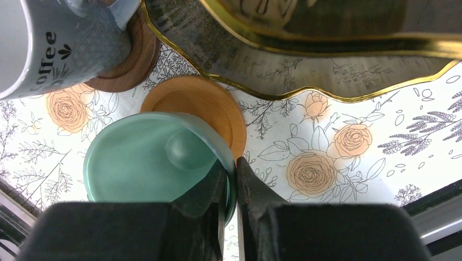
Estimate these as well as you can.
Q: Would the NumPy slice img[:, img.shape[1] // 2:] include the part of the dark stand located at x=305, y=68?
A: Yes
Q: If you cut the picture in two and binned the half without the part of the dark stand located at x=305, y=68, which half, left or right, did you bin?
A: Left
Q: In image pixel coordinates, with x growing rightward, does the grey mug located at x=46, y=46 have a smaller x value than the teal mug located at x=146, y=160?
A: Yes
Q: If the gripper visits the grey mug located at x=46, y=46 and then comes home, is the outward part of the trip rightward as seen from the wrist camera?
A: No
